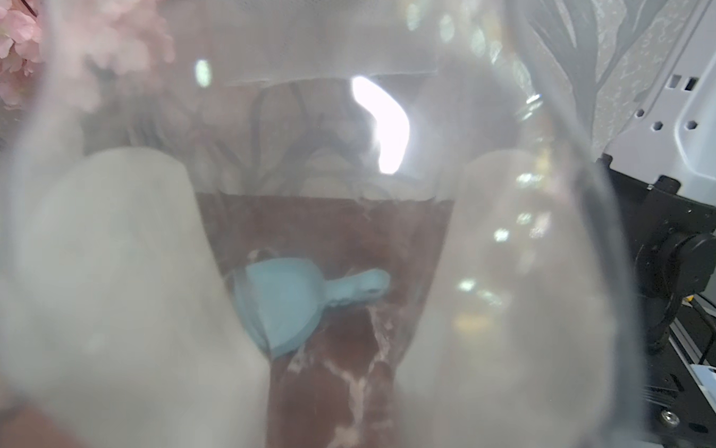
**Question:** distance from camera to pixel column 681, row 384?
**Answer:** Its depth is about 31.8 centimetres.

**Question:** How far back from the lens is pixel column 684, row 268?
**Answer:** Close to 27.6 centimetres.

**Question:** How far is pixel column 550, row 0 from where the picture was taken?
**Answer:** Around 50.9 centimetres.

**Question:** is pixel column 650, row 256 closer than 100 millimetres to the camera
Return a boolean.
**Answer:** False

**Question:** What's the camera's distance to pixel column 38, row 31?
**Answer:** Roughly 29.4 centimetres.

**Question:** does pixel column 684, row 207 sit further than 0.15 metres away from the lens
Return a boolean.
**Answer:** True

